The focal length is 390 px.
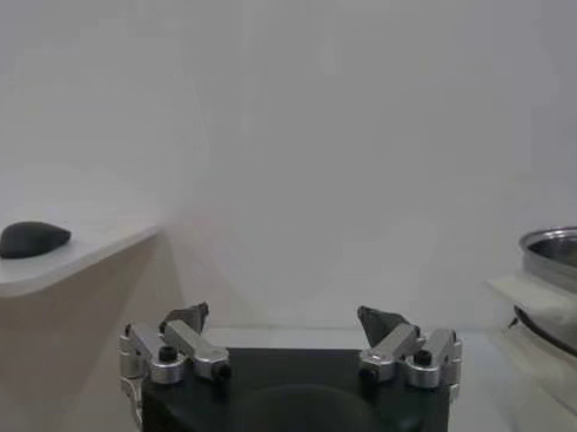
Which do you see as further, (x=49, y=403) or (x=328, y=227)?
(x=49, y=403)

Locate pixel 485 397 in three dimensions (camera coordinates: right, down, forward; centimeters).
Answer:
(25.4, 23.4, 50.6)

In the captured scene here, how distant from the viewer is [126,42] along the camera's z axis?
2.093 feet

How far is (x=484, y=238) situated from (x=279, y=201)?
0.355 metres

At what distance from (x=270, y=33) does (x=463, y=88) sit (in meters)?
0.321

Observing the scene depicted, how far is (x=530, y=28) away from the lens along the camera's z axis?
0.607m

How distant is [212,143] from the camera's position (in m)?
0.663

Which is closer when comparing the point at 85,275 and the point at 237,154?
the point at 237,154

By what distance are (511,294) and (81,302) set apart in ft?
2.373

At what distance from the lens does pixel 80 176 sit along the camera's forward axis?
687 mm

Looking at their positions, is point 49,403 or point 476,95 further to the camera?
point 49,403

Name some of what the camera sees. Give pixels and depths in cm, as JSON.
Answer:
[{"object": "black mouse", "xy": [33, 237], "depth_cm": 48.3}]

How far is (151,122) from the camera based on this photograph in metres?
0.662

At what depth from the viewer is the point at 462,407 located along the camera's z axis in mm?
487

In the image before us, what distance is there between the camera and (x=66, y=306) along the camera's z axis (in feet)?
2.427

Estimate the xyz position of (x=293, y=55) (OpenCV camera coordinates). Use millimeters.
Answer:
(7, -260, 629)

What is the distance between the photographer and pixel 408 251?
68.0 centimetres

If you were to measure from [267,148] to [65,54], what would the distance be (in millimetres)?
387
